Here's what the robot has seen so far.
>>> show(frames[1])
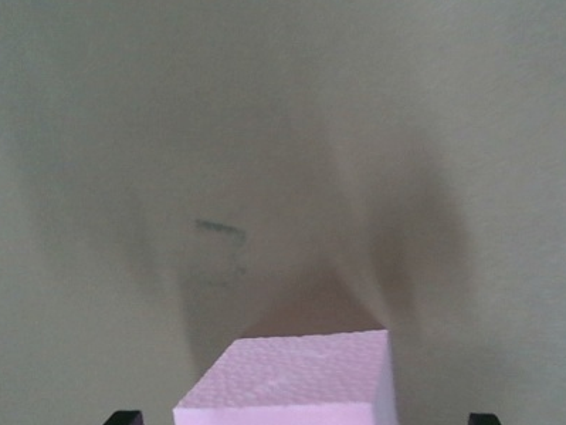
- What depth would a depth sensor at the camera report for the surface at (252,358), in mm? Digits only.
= 188
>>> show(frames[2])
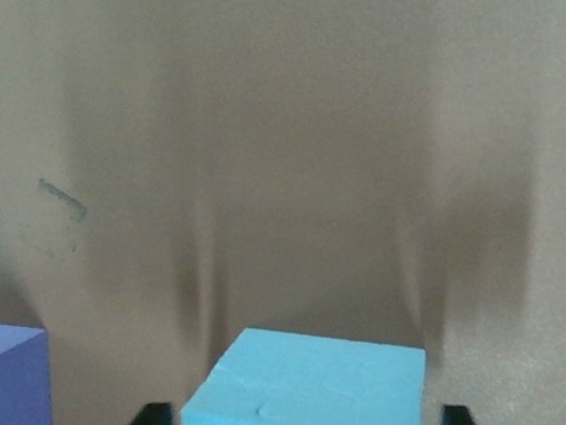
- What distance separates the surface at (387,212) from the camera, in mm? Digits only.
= 171
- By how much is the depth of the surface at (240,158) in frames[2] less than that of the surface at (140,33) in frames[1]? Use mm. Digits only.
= 28
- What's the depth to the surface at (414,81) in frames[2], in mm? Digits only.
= 163
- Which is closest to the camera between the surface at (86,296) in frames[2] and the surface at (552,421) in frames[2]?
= surface at (552,421) in frames[2]
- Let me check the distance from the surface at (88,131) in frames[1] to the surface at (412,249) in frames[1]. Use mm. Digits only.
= 130
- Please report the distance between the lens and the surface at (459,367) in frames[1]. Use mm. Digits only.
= 197
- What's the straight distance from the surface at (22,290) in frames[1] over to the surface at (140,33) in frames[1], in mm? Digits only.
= 116
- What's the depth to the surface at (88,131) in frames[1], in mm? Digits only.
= 218
